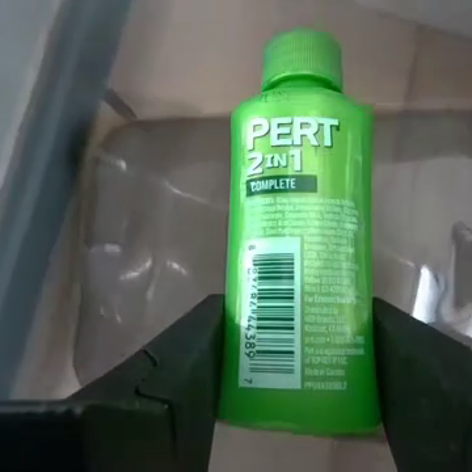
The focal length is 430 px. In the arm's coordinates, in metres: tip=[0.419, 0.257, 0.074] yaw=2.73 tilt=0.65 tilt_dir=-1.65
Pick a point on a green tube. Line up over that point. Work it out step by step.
Green tube: at (298, 387)
Spot straight below the gripper: (293, 314)
Gap right in the image ≈ 0.004 m
Gap up in the image ≈ -0.016 m
Image right, in the arm's axes = (cos(yaw), sin(yaw)) = (cos(2.73), sin(2.73)) = (-0.916, 0.400)
Image up, in the arm's axes = (-sin(yaw), cos(yaw)) = (-0.400, -0.916)
Move = gap right × image right + gap up × image up = 0.004 × (-0.916, 0.400) + (-0.016) × (-0.400, -0.916) = (0.003, 0.016) m
Goal = tip + move = (0.419, 0.257) + (0.003, 0.016) = (0.422, 0.273) m
Length of the move = √(0.003² + 0.016²) = 0.016 m
Lined up before the move (within 0.02 m)? 0.016 < 0.02, so yes
